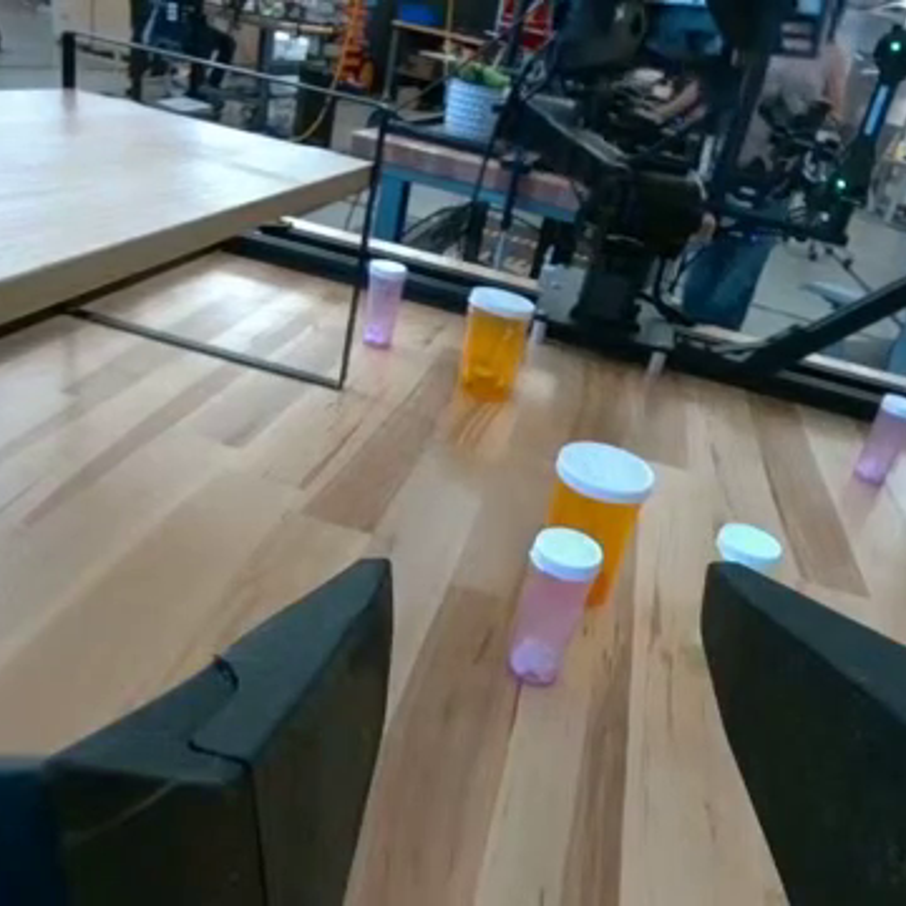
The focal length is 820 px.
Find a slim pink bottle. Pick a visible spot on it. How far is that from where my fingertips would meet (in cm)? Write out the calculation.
Where the fingertips would meet: at (565, 603), depth ≈ 11.0 cm
Slim pink bottle: at (386, 293), depth ≈ 60.5 cm
Ahead = object depth - fingertip depth = 60.5 - 11.0 = 49.5 cm
Right of the fingertips ≈ -8.7 cm
Down from the fingertips ≈ -14.4 cm
Total distance = sqrt(ahead^2 + right^2 + down^2) = sqrt(49.5^2 + (-8.7)^2 + (-14.4)^2) = 52.3 cm
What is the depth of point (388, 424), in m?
0.51
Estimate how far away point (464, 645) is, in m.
0.35
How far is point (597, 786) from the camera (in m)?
0.29
